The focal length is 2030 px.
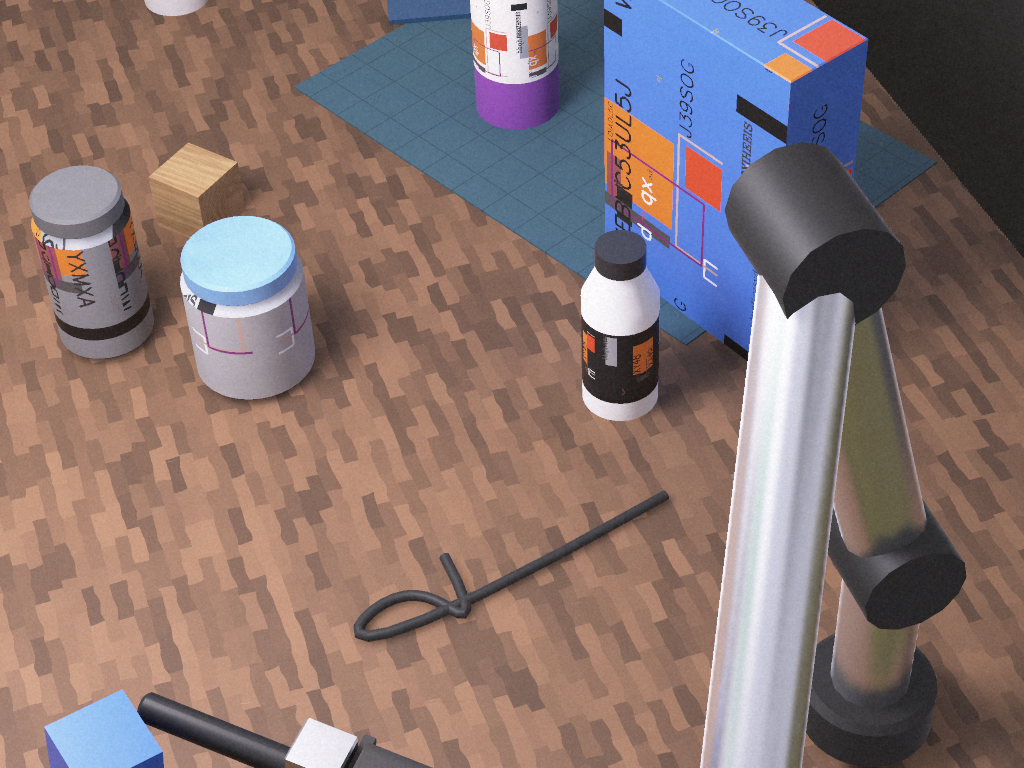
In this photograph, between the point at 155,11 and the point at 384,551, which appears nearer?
the point at 384,551

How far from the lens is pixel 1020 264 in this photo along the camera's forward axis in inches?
52.24

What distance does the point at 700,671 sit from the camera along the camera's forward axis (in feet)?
3.62

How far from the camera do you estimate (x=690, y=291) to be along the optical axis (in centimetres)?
128.3

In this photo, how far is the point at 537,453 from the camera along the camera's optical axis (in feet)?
4.01

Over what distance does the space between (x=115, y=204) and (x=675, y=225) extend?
0.34 metres

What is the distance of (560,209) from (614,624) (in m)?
0.36

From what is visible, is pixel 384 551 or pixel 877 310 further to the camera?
pixel 384 551

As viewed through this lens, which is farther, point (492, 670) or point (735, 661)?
point (492, 670)

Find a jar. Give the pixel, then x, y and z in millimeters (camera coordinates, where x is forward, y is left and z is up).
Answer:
[91, 262], at (1231, 255, 74)

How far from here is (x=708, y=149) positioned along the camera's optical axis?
1.19m

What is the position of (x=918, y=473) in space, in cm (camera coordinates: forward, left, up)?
(120.1, -24.0, -5.3)

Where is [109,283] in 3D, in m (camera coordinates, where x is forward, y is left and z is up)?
(1.247, 0.247, 0.062)

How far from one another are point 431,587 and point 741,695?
14.42 inches

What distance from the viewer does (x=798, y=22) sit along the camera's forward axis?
113.8 centimetres

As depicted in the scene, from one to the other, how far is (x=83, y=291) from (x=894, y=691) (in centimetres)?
54.7

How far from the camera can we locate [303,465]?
4.013ft

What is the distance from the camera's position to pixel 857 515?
3.059 feet
